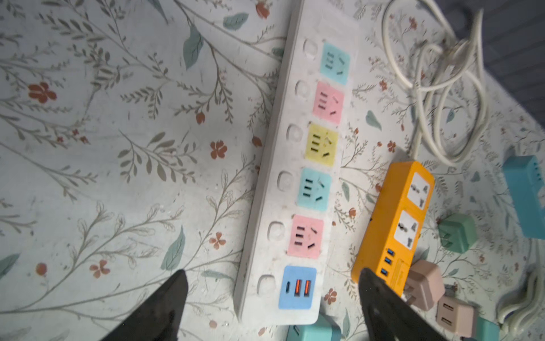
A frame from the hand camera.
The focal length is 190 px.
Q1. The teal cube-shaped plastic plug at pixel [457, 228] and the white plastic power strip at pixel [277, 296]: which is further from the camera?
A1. teal cube-shaped plastic plug

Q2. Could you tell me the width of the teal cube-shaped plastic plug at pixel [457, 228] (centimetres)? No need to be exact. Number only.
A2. 5

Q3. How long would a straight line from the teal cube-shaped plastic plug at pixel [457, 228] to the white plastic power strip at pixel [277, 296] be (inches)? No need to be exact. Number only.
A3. 11

